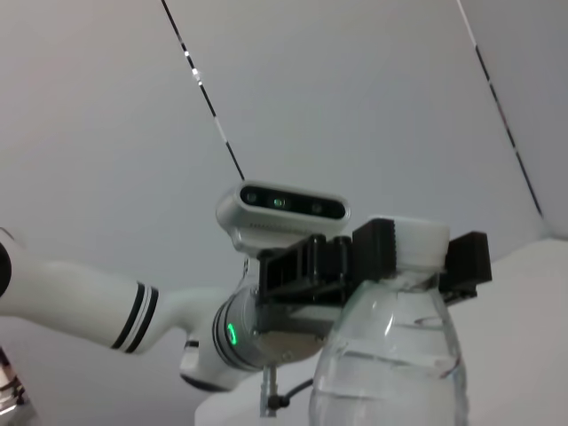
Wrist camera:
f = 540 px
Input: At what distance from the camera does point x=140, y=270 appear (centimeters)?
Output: 77.2 cm.
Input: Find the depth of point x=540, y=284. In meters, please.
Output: 0.687 m.
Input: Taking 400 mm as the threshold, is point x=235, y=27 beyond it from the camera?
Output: Yes.
